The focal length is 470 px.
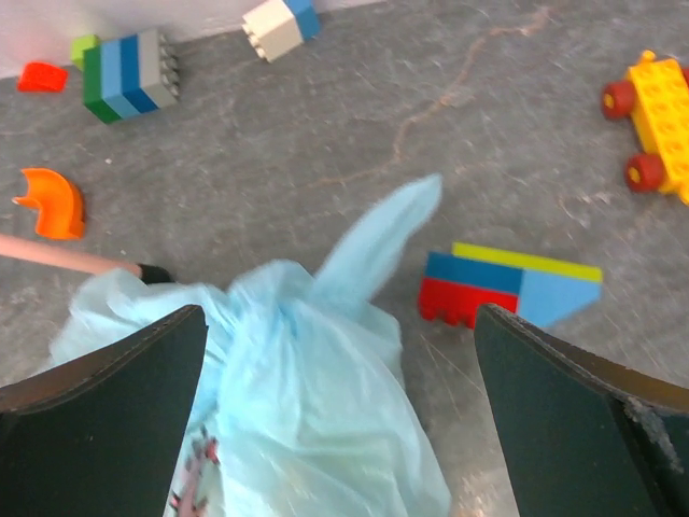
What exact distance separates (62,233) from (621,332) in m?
0.449

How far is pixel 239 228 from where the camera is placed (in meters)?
0.388

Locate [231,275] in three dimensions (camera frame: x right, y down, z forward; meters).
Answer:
(-0.091, 0.014, 0.377)

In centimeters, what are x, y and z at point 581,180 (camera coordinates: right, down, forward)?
(18.0, -5.9, 35.1)

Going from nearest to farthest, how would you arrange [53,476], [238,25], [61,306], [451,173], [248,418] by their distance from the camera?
[53,476] < [248,418] < [451,173] < [61,306] < [238,25]

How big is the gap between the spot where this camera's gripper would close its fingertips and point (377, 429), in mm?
90

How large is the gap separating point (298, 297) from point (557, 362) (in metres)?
0.140

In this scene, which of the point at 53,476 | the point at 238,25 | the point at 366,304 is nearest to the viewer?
the point at 53,476

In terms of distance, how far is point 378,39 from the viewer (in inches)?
16.62

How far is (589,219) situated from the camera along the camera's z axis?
0.342 m

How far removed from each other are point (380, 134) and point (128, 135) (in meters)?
0.240

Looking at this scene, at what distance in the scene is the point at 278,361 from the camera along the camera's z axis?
0.648 ft

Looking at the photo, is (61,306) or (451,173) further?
(61,306)

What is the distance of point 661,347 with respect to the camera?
0.308 metres

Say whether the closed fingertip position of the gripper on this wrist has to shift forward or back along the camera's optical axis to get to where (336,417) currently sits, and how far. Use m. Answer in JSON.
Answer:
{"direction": "forward", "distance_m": 0.057}

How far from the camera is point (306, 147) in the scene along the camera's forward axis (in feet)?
1.316

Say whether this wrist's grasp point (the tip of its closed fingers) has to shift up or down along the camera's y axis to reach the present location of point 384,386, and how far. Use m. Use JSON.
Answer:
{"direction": "down", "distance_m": 0.039}

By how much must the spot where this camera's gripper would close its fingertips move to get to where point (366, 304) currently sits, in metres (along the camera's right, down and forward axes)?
(0.013, 0.006, 0.092)

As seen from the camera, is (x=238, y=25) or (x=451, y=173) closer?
(x=451, y=173)

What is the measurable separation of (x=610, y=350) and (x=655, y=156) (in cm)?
13.9

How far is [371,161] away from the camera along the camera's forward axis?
0.386 meters

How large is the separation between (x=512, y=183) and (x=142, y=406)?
0.324m

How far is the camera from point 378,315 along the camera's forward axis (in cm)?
24.3

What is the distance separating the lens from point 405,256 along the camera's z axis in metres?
0.357

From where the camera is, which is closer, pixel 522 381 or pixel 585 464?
pixel 585 464

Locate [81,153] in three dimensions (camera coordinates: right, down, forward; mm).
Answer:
(-252, -100, 442)

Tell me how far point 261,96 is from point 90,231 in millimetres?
195
